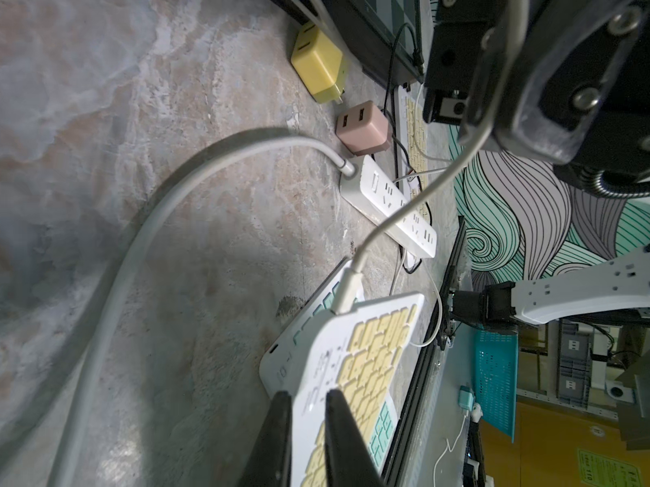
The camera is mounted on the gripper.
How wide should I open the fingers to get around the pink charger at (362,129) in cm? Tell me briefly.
The pink charger at (362,129): about 4.8 cm.
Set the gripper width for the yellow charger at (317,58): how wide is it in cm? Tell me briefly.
About 4.0 cm.
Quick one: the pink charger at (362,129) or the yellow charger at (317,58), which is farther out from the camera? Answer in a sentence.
It's the pink charger.
